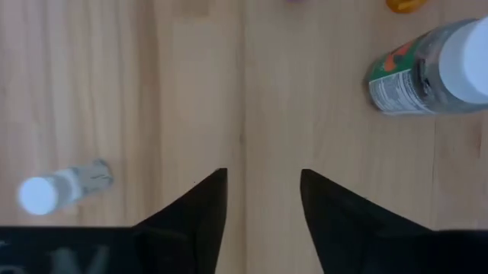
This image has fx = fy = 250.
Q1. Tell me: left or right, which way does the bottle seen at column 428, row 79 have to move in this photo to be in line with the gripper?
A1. left

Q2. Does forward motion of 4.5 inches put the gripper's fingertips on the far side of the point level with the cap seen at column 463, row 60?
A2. yes

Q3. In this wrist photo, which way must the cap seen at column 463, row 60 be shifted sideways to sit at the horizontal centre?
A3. left

